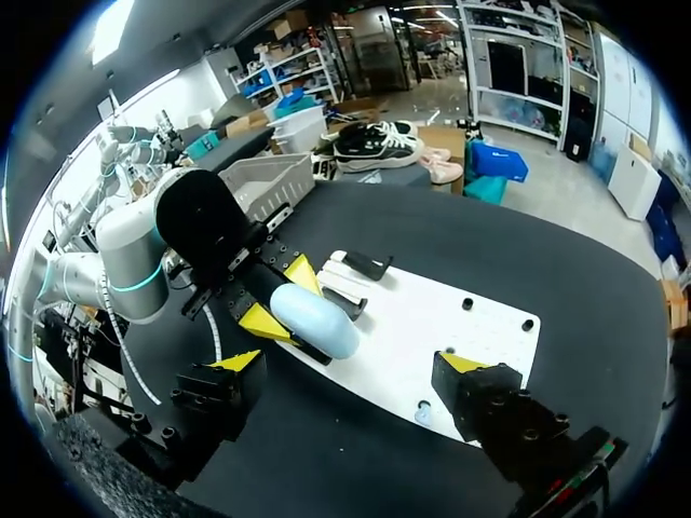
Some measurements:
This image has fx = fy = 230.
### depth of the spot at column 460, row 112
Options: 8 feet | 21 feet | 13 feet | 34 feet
8 feet

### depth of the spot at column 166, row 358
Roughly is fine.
1 foot

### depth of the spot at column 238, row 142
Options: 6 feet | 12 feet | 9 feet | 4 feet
4 feet

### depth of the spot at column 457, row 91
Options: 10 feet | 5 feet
10 feet

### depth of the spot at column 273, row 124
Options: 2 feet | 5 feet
5 feet

